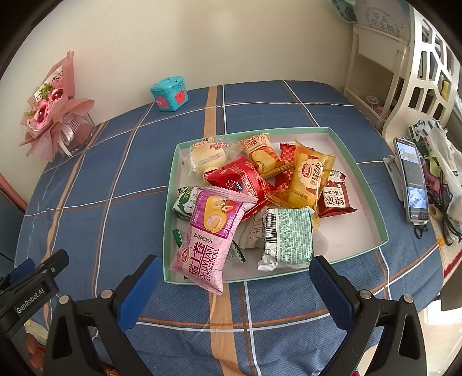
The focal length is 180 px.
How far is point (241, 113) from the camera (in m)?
0.370
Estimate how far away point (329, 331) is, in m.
0.146
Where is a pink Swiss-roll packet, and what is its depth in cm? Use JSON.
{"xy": [208, 240], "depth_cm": 15.9}
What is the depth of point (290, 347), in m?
0.145
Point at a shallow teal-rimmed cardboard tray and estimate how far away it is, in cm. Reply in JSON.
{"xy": [372, 202], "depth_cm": 20.3}
